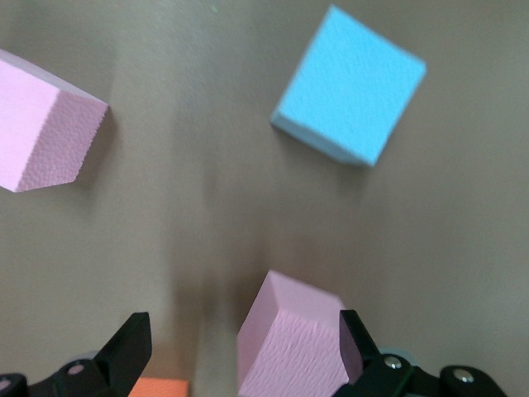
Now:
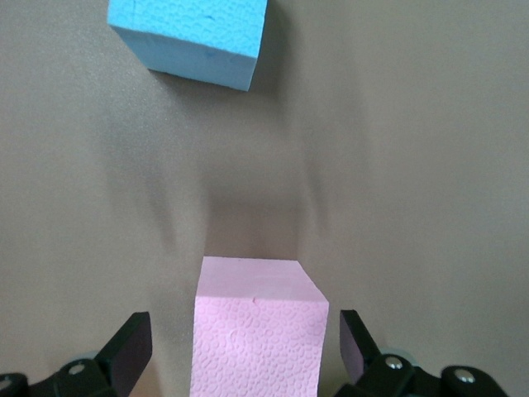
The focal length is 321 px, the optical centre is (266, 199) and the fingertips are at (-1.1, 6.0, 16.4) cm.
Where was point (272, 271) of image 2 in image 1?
[320, 301]
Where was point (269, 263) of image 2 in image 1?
[316, 292]
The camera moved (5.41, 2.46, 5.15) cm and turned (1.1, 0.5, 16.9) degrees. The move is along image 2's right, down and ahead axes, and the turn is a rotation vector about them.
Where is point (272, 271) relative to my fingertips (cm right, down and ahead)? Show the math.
Match in image 1: (320, 301)
Lens distortion: small
With the camera's turn undone = (320, 301) rotated by (-1.1, -0.5, -16.9) degrees = (346, 288)
Disparity in x = 346 - 272 = 74 px
Pixels from centre = 346 - 266 = 80 px
Depth = (focal length · move right - pixels from centre · move ahead) / disparity = (321 · 5.41 - 80 · 5.15) / 74 = (1736.61 - 412) / 74 = 1324.61 / 74 = 17.9 cm
Right of the camera = (x - centre x) · depth / focal length = (272 - 266) · 17.9 / 321 = 0.3 cm
Down from the camera = (y - centre y) · depth / focal length = (271 - 199) · 17.9 / 321 = 4.0 cm
Offset = (right, down, depth) - fingertips = (0.3, 4.0, 17.9) - (-1.1, 6.0, 16.4) = (1.4, -2.0, 1.5) cm
Would the fingertips close on that exact spot? no
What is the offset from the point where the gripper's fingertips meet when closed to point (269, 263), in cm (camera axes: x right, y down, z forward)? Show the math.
Match in image 1: (316, 292)
Lens distortion: small
With the camera's turn undone = (316, 292) rotated by (-1.1, -0.5, -16.9) degrees = (339, 280)
Disparity in x = 339 - 269 = 70 px
Pixels from centre = 339 - 266 = 73 px
Depth = (focal length · move right - pixels from centre · move ahead) / disparity = (321 · 5.41 - 73 · 5.15) / 70 = (1736.61 - 375.95) / 70 = 1360.66 / 70 = 19.4 cm
Right of the camera = (x - centre x) · depth / focal length = (269 - 266) · 19.4 / 321 = 0.2 cm
Down from the camera = (y - centre y) · depth / focal length = (263 - 199) · 19.4 / 321 = 3.9 cm
Offset = (right, down, depth) - fingertips = (0.2, 3.9, 19.4) - (-1.1, 6.0, 16.4) = (1.3, -2.1, 3.0) cm
Would the fingertips close on that exact spot? no
